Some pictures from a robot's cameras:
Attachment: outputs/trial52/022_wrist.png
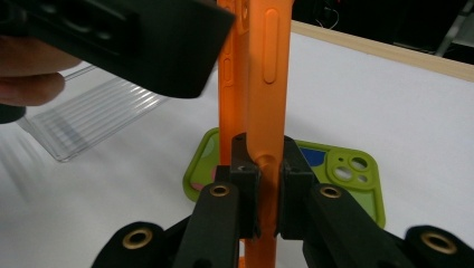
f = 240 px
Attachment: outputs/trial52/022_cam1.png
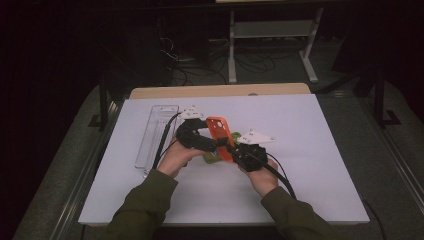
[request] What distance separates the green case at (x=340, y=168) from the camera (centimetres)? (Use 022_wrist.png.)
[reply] 19.9 cm
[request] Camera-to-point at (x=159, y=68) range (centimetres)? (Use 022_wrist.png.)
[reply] 5.2 cm
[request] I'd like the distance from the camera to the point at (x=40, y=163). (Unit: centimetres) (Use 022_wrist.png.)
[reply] 22.9 cm
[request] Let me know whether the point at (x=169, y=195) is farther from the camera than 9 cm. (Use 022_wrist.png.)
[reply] Yep
